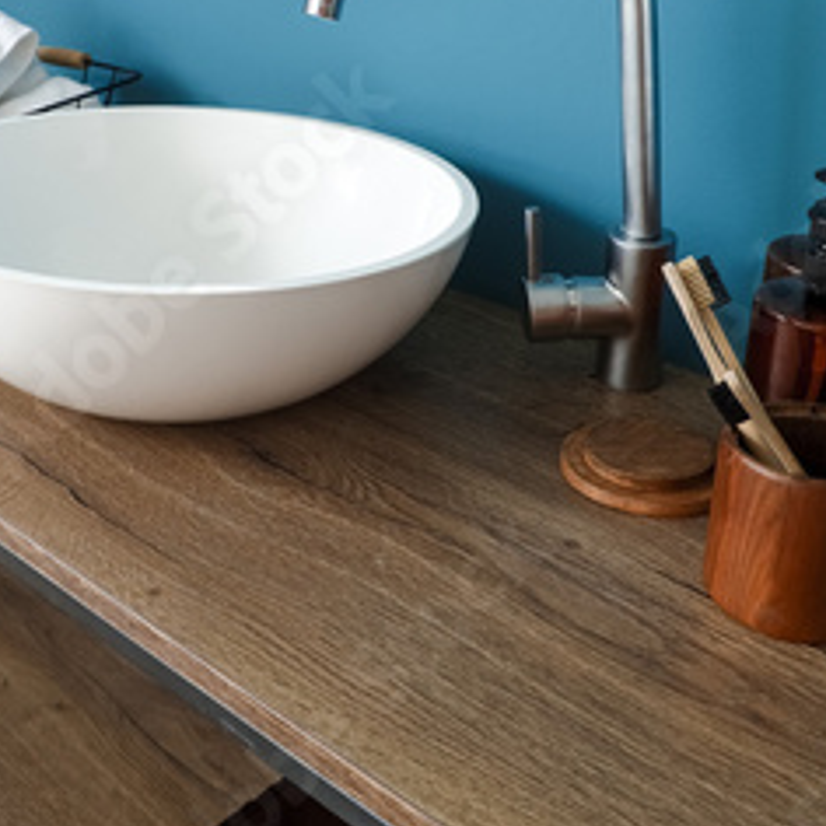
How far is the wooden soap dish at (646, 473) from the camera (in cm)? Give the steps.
Edges: (558, 458), (713, 472)
True size ≈ 9.1 cm
Size in pixels = √((713 - 558)² + (472 - 458)²) = 156 px
Focal length ≈ 1250 px
Distance = focal length × true size / size in pixels = 1250 × 9.1 / 156 = 72.9 cm
